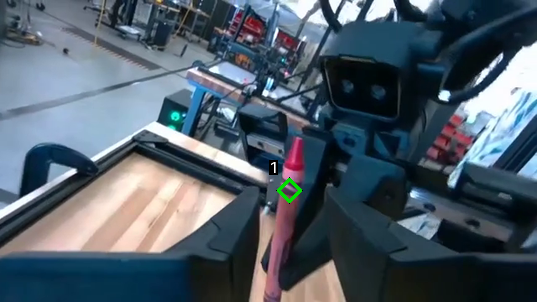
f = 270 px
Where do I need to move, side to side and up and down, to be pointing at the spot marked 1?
Left 2 millimetres, up 3 millimetres.

